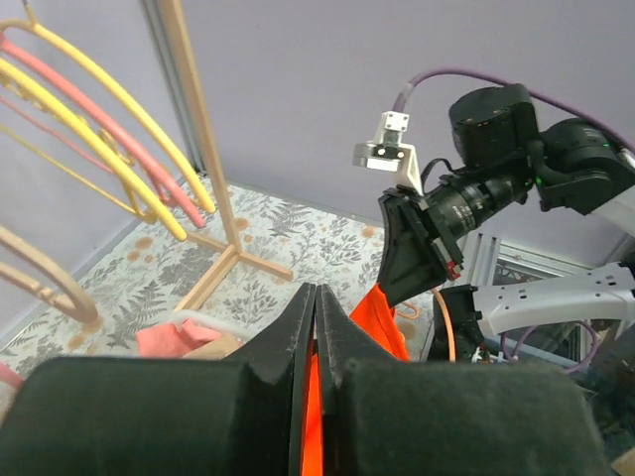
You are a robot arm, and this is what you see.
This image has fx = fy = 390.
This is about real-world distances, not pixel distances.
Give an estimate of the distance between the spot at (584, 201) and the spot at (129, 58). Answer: Approximately 888mm
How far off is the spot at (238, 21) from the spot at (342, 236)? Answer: Approximately 492mm
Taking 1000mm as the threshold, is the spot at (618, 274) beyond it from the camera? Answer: Nope
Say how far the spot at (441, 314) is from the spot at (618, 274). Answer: Approximately 232mm
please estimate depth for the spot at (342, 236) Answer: Approximately 880mm
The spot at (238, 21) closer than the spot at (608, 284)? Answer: Nope
